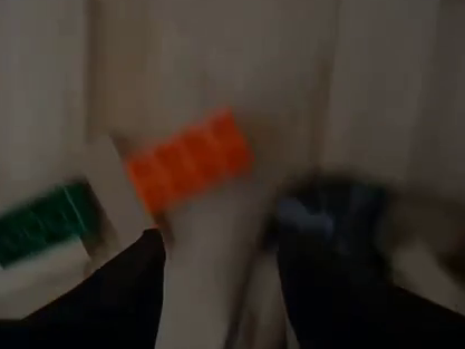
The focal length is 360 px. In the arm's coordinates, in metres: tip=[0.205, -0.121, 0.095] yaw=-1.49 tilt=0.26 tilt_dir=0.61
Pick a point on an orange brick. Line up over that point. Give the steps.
Orange brick: pixel (190, 160)
Spot straight below the gripper: (233, 197)
Gap right in the picture ≈ -0.022 m
Gap up in the picture ≈ 0.023 m
Picture right, in the arm's axes = (cos(yaw), sin(yaw)) = (cos(-1.49), sin(-1.49)) = (0.081, -0.997)
Picture up, in the arm's axes = (-sin(yaw), cos(yaw)) = (0.997, 0.081)
Move = gap right × picture right + gap up × picture up = -0.022 × (0.081, -0.997) + 0.023 × (0.997, 0.081) = (0.021, 0.024) m
Goal = tip + move = (0.205, -0.121) + (0.021, 0.024) = (0.226, -0.097) m
Length of the move = √(0.021² + 0.024²) = 0.032 m
Lined up before the move (within 0.02 m)? 0.032 ≥ 0.02, so no
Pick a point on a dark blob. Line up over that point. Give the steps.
Dark blob: pixel (329, 211)
Spot straight below the gripper: (233, 197)
Gap right in the picture ≈ 0.051 m
Gap up in the picture ≈ -0.004 m
Picture right, in the arm's axes = (cos(yaw), sin(yaw)) = (cos(-1.49), sin(-1.49)) = (0.081, -0.997)
Picture up, in the arm's axes = (-sin(yaw), cos(yaw)) = (0.997, 0.081)
Move = gap right × picture right + gap up × picture up = 0.051 × (0.081, -0.997) + (-0.004) × (0.997, 0.081) = (0.000, -0.051) m
Goal = tip + move = (0.205, -0.121) + (0.000, -0.051) = (0.205, -0.172) m
Length of the move = √(0.000² + (-0.051)²) = 0.051 m
Lined up before the move (within 0.02 m)? 0.051 ≥ 0.02, so no
